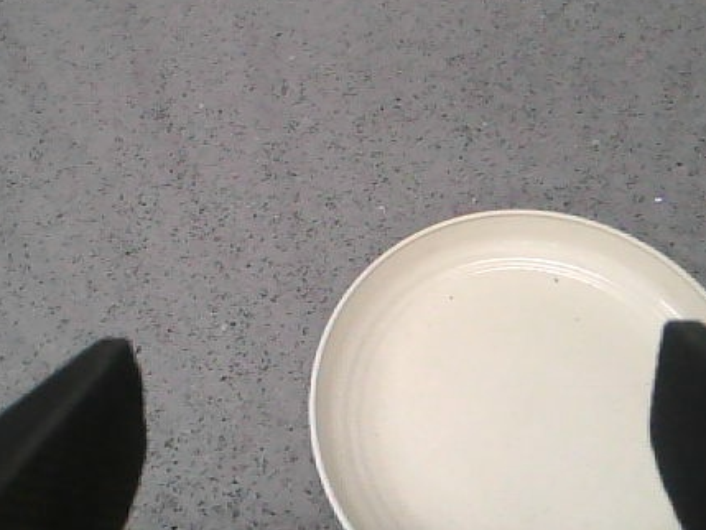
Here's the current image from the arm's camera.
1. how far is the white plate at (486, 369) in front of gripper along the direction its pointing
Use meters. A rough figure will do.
0.22
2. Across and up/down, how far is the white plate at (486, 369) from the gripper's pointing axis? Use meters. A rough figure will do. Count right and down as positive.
[0.05, 0.15]
